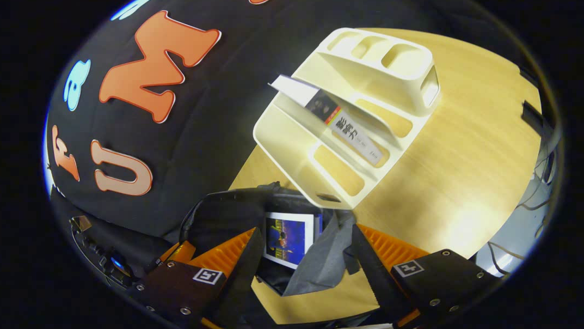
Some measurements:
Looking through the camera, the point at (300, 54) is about 19.5 inches away.
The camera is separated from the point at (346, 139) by 9.3 inches.
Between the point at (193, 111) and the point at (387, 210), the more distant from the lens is the point at (193, 111).
